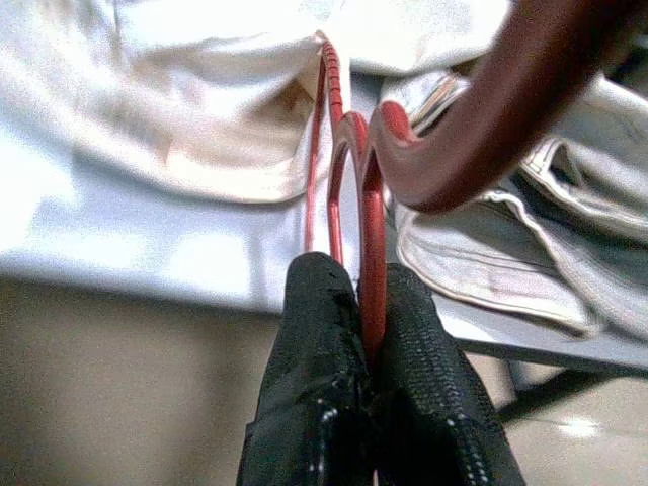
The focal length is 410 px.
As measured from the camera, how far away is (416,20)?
0.309 meters

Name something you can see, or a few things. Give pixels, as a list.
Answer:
- thin red hanger (335, 194)

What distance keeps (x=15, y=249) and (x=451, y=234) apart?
0.202 meters

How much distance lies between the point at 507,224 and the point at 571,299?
5.2 centimetres

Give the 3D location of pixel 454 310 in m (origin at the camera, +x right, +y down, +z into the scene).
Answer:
(0.067, 0.038, 0.209)

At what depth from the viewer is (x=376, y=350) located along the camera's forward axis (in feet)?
0.219

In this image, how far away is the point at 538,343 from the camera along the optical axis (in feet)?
0.695

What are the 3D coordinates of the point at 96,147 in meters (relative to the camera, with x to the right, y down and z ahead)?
(-0.108, -0.043, 0.192)

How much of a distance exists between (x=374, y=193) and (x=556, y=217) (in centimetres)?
19.7

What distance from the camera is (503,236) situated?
21.5cm

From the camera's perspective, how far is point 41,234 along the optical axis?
18.3cm

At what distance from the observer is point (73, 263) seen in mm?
180

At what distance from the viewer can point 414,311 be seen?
0.069m

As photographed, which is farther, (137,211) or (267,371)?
(137,211)

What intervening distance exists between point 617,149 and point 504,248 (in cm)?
11.5

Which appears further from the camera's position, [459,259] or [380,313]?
[459,259]

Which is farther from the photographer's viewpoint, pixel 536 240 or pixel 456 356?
pixel 536 240

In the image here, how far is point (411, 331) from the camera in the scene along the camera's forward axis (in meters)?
0.065
